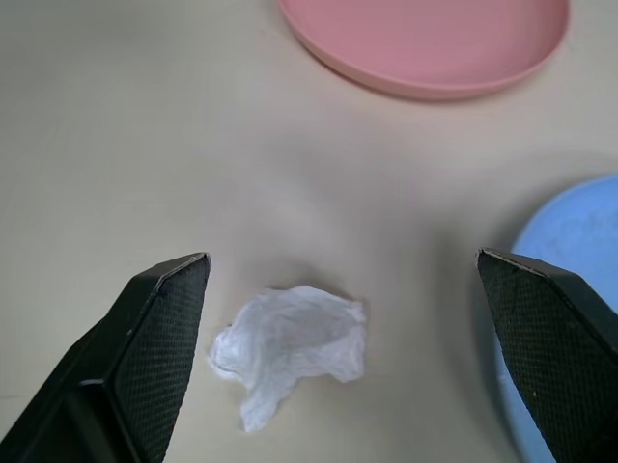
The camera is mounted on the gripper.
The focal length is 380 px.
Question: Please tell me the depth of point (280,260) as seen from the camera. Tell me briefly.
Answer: Roughly 17.9 cm.

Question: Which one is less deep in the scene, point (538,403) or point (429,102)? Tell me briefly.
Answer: Point (538,403) is closer.

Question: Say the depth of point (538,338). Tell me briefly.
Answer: Somewhere near 7.4 cm.

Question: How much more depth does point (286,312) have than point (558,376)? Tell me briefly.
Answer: 9.1 cm behind.

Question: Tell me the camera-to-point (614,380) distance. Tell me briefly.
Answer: About 5.7 cm from the camera.

